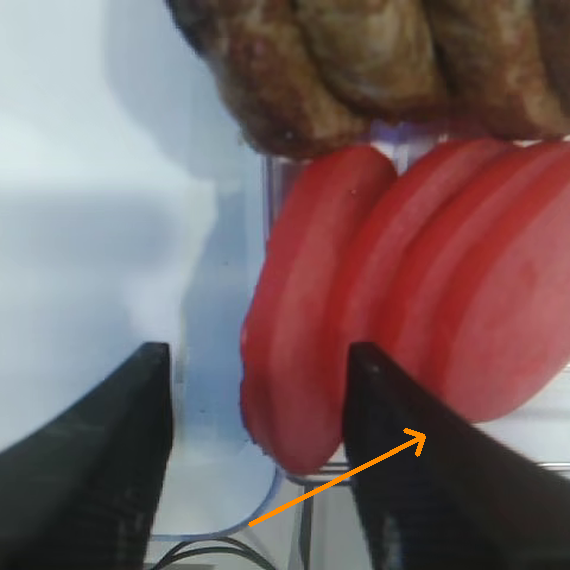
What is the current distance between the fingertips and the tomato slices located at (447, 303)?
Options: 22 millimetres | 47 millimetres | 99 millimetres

47 millimetres

